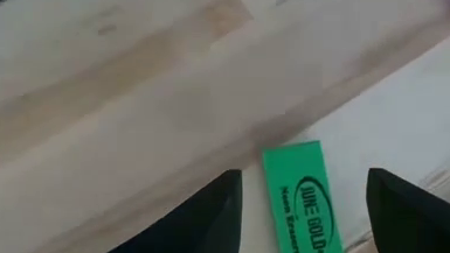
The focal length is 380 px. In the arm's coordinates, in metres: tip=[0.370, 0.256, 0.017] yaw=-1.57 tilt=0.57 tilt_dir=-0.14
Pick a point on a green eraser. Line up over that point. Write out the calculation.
Green eraser: pixel (311, 251)
Spot straight below the gripper: (301, 186)
Error right in the image ≈ 0.003 m
Error up in the image ≈ -0.020 m
Image right, in the arm's axes = (cos(yaw), sin(yaw)) = (cos(-1.57), sin(-1.57)) = (0.001, -1.000)
Image up, in the arm's axes = (-sin(yaw), cos(yaw)) = (1.000, 0.001)
Move = error right * image right + error up * image up = 0.003 * (0.001, -1.000) + (-0.020) * (1.000, 0.001) = (-0.020, -0.003) m
Target = tip + move = (0.370, 0.256) + (-0.020, -0.003) = (0.350, 0.253) m
Length of the move = sqrt((-0.020)^2 + (-0.003)^2) = 0.02022 m
Already lined up (within 0.02 m)? 0.02022 >= 0.02, so no
